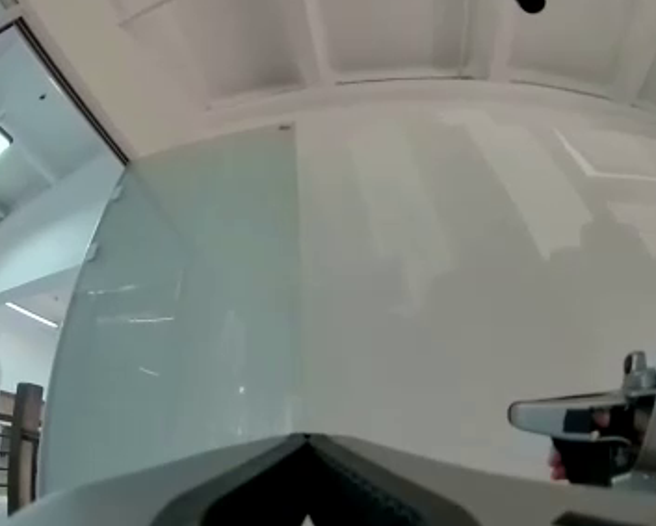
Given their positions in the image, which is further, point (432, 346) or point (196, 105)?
point (196, 105)

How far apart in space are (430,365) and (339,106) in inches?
80.78

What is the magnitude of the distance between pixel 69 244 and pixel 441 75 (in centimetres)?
352.4

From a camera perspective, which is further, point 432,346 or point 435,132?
point 435,132

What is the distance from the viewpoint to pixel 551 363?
0.740 m

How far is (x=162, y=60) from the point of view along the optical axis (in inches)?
63.52

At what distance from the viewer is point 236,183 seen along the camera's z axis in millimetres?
1065

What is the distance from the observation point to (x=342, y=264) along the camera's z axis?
3.381 ft

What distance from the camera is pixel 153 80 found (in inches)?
59.13

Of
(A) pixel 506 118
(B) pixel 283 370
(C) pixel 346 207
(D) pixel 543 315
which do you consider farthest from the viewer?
(A) pixel 506 118

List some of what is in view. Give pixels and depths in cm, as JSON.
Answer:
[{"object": "door", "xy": [203, 326], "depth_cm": 76.0}]

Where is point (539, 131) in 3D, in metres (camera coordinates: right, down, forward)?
(1.267, -0.821, 1.416)

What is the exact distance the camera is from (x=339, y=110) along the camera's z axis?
6.730 feet

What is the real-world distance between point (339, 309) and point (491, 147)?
47.52 inches

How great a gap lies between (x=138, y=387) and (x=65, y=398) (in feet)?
1.141

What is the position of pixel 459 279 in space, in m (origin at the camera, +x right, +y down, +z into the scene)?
(0.468, 0.052, 0.946)

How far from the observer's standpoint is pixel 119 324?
31.00 inches

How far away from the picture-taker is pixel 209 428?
60.5cm
